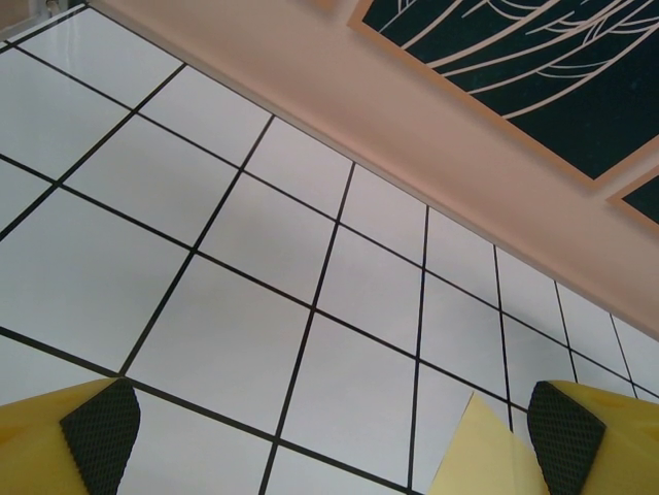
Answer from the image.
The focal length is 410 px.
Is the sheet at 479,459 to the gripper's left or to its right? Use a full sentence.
With the gripper as reference, the sheet at 479,459 sits to the right.
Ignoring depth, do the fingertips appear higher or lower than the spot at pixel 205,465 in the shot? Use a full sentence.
The fingertips are higher in the shot.
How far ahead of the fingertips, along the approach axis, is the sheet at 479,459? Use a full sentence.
The along-axis distance from the fingertips to the sheet at 479,459 works out to 14.0 cm.
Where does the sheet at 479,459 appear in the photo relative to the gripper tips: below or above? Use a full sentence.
The sheet at 479,459 appears below the gripper tips in the photo.
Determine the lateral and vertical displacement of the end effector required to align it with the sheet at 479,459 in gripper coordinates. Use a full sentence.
The alignment correction needed for the sheet at 479,459 in the tool frame is 11.5 cm right and 21.2 cm down.
